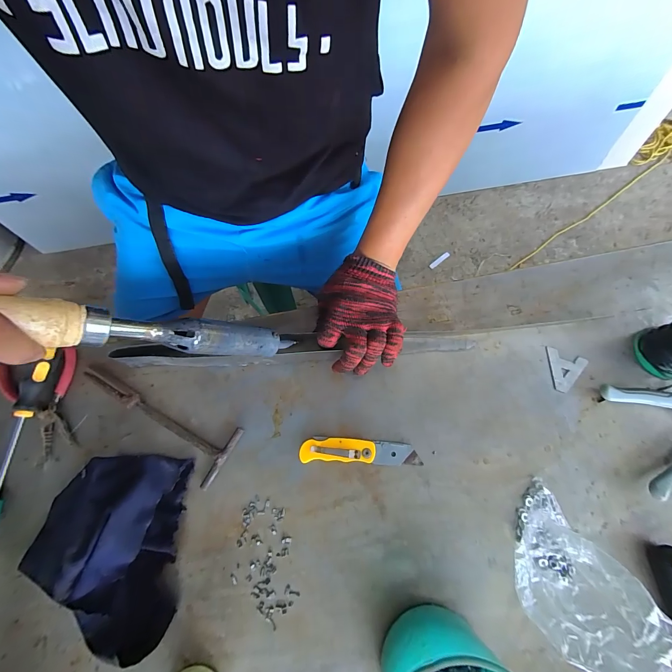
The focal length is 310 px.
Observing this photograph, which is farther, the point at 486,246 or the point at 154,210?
the point at 486,246

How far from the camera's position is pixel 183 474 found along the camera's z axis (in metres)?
0.378

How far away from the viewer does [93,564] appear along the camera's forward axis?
1.087 feet

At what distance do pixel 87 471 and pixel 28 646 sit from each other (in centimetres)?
18.2

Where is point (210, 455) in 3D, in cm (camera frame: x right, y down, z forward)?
(-15.4, 14.7, 38.7)

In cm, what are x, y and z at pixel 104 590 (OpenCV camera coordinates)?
(-24.9, 27.4, 33.9)

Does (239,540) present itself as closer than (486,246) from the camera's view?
Yes

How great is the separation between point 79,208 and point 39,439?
5.580 ft

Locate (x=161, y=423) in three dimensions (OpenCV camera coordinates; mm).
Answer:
(-217, 109, 392)

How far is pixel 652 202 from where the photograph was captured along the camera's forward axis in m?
1.349

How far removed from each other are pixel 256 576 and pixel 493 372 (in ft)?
1.223

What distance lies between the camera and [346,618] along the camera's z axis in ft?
1.120

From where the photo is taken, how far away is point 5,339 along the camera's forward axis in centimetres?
16.6

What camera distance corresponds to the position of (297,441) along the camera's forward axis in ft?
1.289

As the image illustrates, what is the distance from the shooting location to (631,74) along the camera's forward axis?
3.659 ft

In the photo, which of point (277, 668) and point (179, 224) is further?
point (179, 224)

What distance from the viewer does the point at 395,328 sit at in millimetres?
377

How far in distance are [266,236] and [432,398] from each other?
1.067ft

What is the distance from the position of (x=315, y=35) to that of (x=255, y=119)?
9.3 centimetres

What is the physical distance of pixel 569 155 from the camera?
1328mm

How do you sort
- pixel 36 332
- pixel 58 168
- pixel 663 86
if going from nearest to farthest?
pixel 36 332
pixel 663 86
pixel 58 168

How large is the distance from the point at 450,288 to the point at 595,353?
0.203 metres

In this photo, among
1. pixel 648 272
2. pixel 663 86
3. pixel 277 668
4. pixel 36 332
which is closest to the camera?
pixel 36 332
